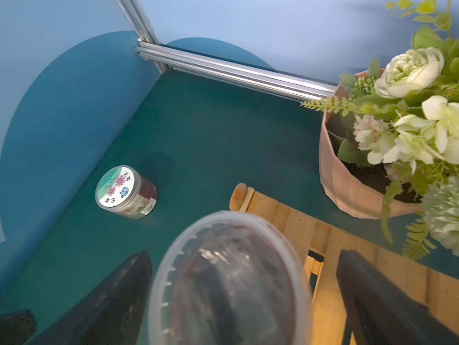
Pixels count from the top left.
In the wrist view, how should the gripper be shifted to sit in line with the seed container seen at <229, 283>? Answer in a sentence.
Aiming the tool tip at the seed container seen at <229, 283> without moving forward requires 5mm to the left and 1mm down.
